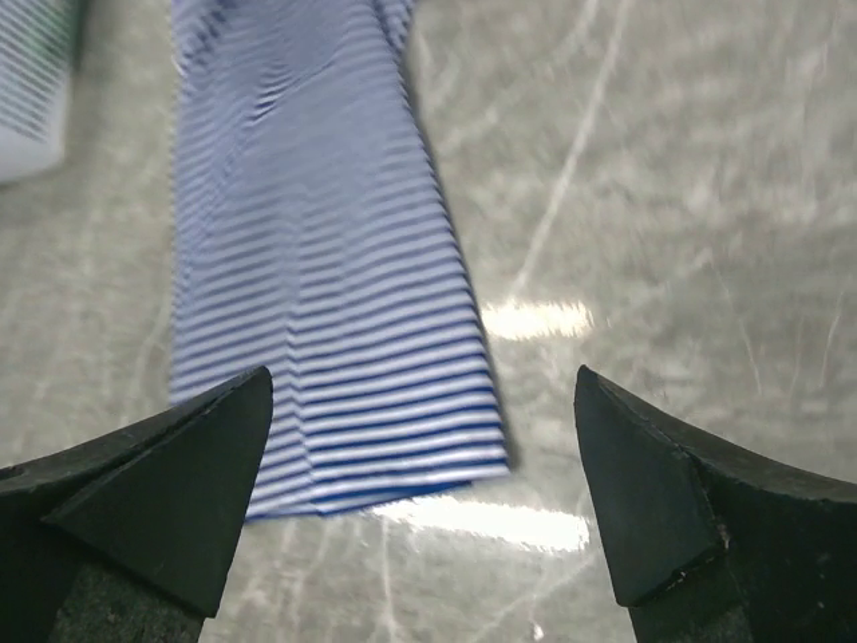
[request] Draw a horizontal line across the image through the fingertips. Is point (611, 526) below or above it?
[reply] In the image, point (611, 526) is below the fingertips.
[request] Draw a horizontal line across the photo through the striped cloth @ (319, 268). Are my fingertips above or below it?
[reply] In the photo, the fingertips are below the striped cloth @ (319, 268).
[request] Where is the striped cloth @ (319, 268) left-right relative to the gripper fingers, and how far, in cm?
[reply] From here, 7.9 centimeters left.
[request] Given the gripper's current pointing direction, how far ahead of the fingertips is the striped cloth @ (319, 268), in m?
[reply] The striped cloth @ (319, 268) is 0.177 meters ahead.
